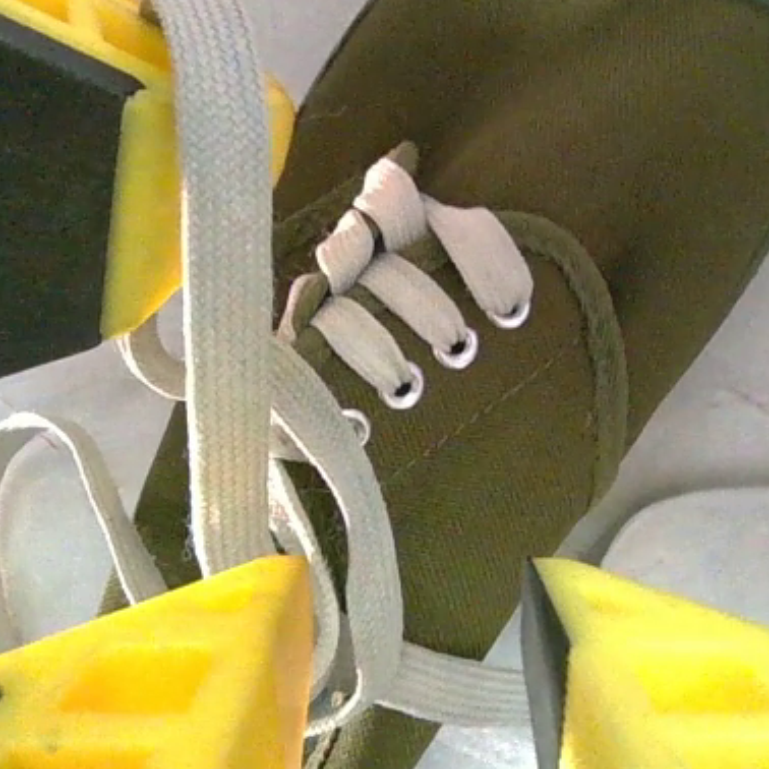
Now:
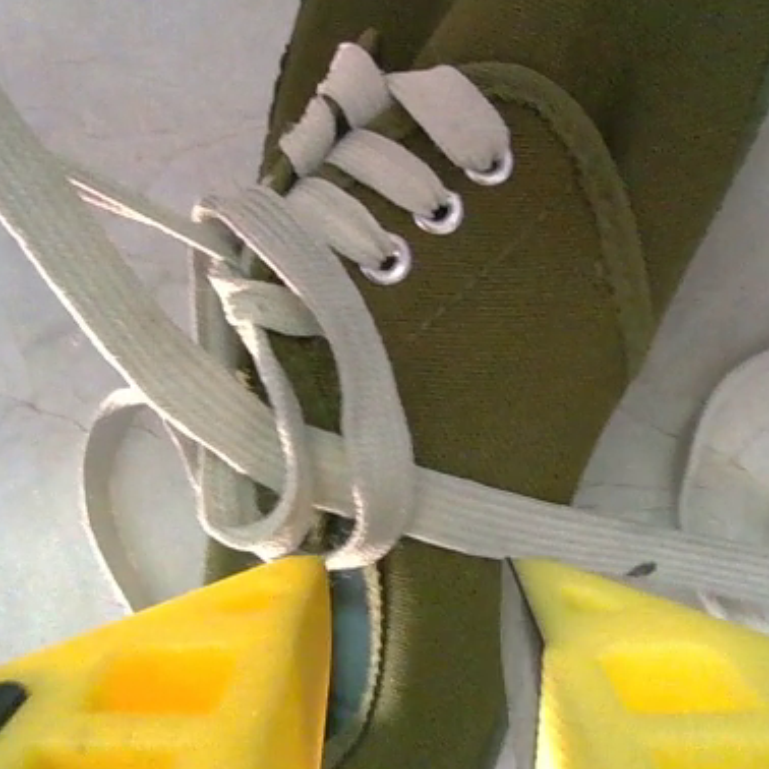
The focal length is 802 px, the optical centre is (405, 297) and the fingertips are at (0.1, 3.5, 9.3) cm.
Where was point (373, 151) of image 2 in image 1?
[406, 281]
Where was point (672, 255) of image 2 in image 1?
[643, 410]
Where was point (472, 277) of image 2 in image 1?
[476, 411]
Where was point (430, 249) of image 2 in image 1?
[443, 381]
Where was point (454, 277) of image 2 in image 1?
[460, 410]
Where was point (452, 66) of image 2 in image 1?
[490, 209]
